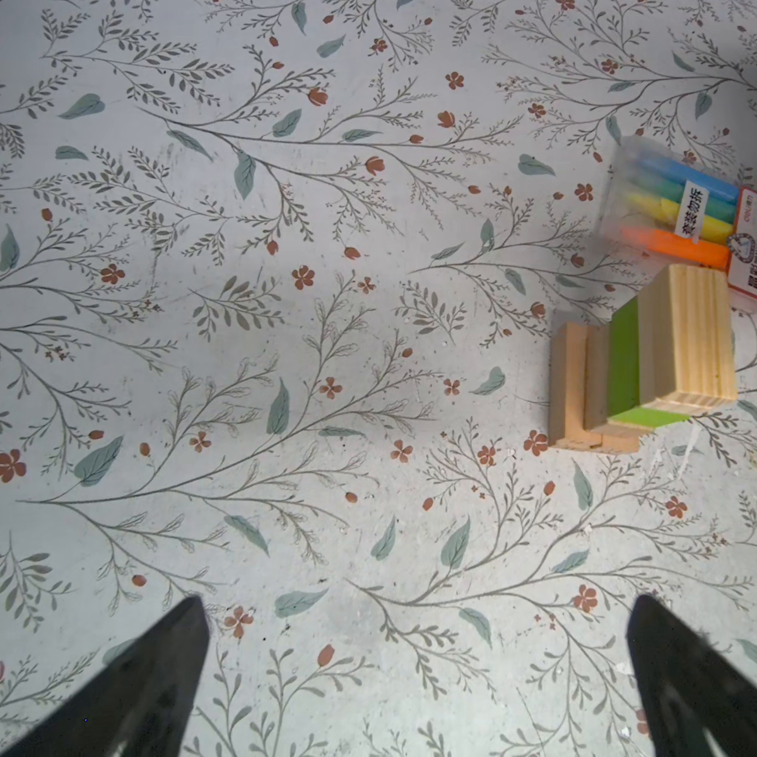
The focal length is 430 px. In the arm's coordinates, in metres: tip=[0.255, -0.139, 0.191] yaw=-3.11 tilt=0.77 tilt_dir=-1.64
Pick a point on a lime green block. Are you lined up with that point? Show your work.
Lime green block: pixel (624, 408)
Spot straight below the gripper: (384, 556)
Error right in the picture ≈ 0.122 m
Error up in the picture ≈ 0.072 m
Picture right, in the arm's axes = (cos(yaw), sin(yaw)) = (cos(-3.11), sin(-3.11)) = (-1.000, -0.032)
Picture up, in the arm's axes = (-sin(yaw), cos(yaw)) = (0.032, -1.000)
Move = error right × picture right + error up × picture up = 0.122 × (-1.000, -0.032) + 0.072 × (0.032, -1.000) = (-0.120, -0.076) m
New position = tip + move = (0.255, -0.139) + (-0.120, -0.076) = (0.135, -0.215) m
Distance to move = √((-0.120)² + (-0.076)²) = 0.142 m
Lined up (within 0.02 m)? 0.142 ≥ 0.02, so no
